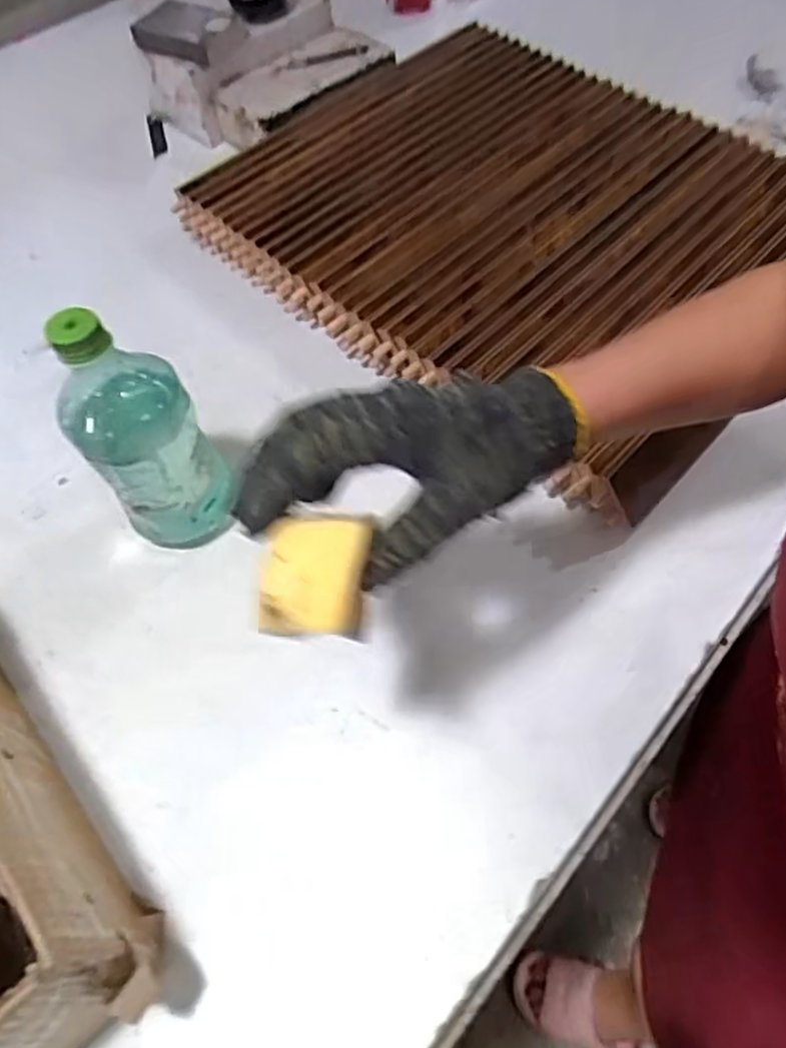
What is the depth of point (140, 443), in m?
0.484
